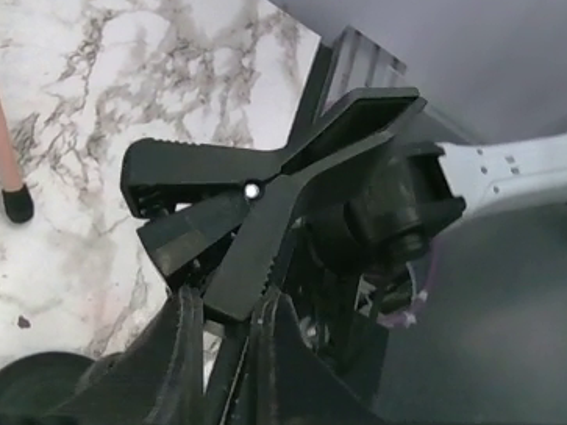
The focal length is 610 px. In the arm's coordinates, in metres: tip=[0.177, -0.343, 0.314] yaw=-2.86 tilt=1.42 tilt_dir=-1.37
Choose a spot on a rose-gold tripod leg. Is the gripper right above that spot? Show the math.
Rose-gold tripod leg: at (17, 203)
Spot straight below the gripper: (233, 308)
Offset right in the picture ~ -0.038 m
Offset up in the picture ~ 0.172 m
Picture right, in the arm's axes = (cos(yaw), sin(yaw)) = (cos(-2.86), sin(-2.86)) = (-0.961, -0.278)
Picture up, in the arm's axes = (-sin(yaw), cos(yaw)) = (0.278, -0.961)
Move = offset right * picture right + offset up * picture up = -0.038 * (-0.961, -0.278) + 0.172 * (0.278, -0.961) = (0.084, -0.155) m
Goal = tip + move = (0.177, -0.343) + (0.084, -0.155) = (0.261, -0.498) m
Distance to move = sqrt(0.084**2 + (-0.155)**2) = 0.176 m
Lined up (within 0.02 m)? 0.176 >= 0.02, so no
